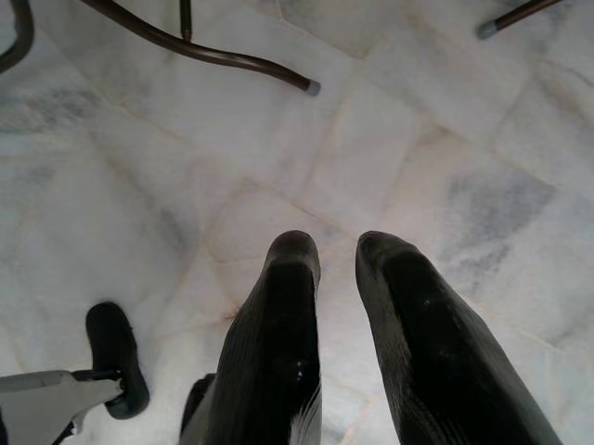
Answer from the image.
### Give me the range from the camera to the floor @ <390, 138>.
Roughly 66.9 cm.

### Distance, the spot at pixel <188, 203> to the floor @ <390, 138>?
37.7 cm or so.

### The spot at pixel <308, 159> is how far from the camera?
66.7 cm or so.

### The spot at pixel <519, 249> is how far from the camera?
About 64.7 cm from the camera.

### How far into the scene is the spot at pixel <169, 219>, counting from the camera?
Roughly 66.2 cm from the viewpoint.

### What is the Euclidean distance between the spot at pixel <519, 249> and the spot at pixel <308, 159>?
I get 39.8 cm.

